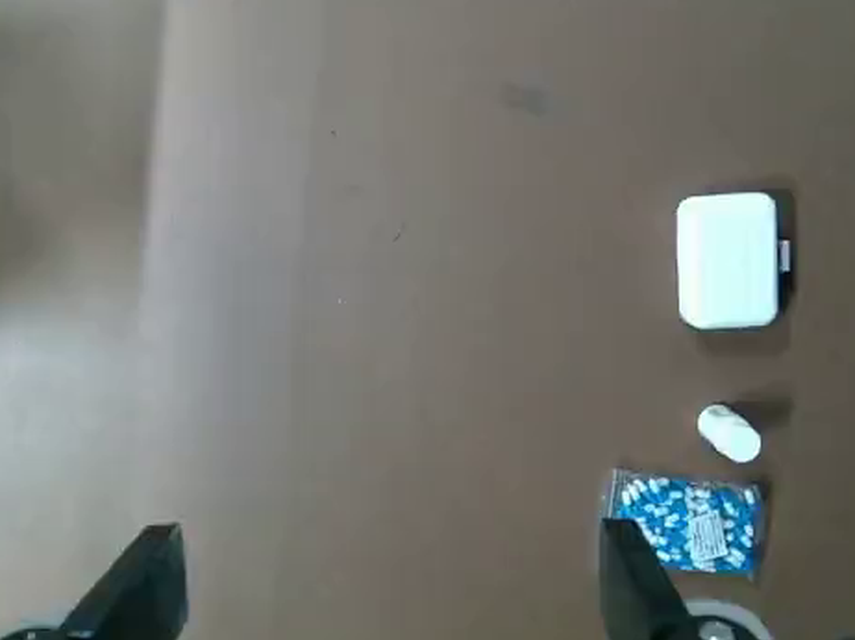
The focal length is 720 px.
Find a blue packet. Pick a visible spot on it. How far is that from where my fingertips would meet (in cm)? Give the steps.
Where the fingertips would meet: at (398, 528), depth ≈ 15.6 cm
Blue packet: at (704, 524), depth ≈ 62.3 cm
Ahead = object depth - fingertip depth = 62.3 - 15.6 = 46.7 cm
Right of the fingertips ≈ 24.2 cm
Down from the fingertips ≈ 16.2 cm
Straight-line distance = sqrt(ahead^2 + right^2 + down^2) = sqrt(46.7^2 + 24.2^2 + 16.2^2) = 55.0 cm
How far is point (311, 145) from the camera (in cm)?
59.7
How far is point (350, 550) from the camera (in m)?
0.636
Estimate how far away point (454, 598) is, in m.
0.641
